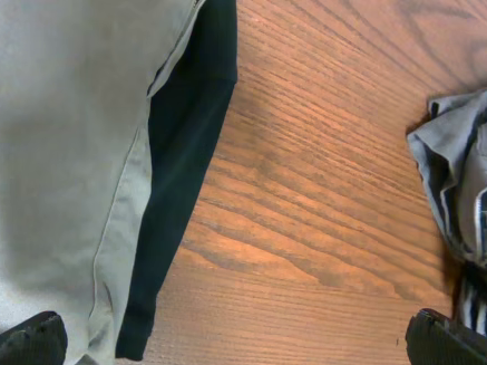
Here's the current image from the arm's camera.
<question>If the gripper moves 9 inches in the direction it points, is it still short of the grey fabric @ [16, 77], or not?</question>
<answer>no</answer>
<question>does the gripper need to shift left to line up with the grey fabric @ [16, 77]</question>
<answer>yes</answer>
